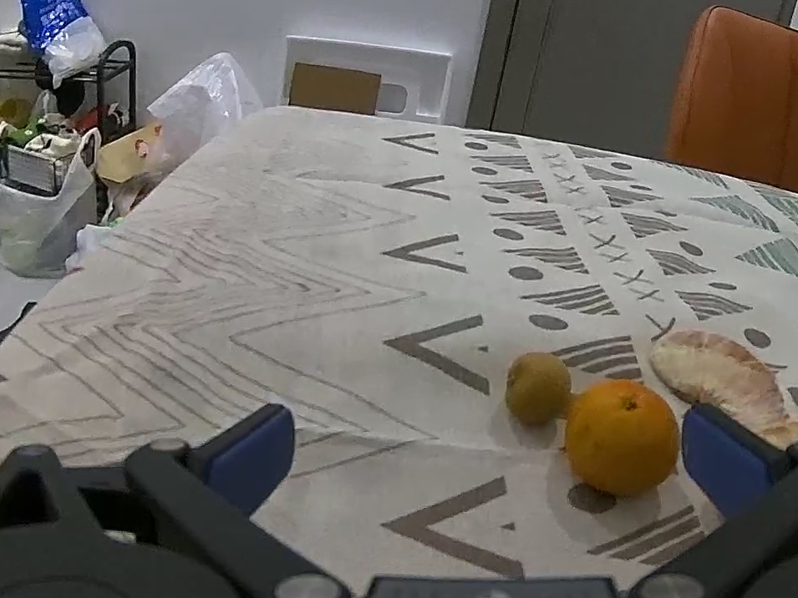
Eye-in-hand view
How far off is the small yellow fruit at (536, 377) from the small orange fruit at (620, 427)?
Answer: 41 mm
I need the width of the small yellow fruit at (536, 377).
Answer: 24 mm
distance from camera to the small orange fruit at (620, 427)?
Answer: 198 mm
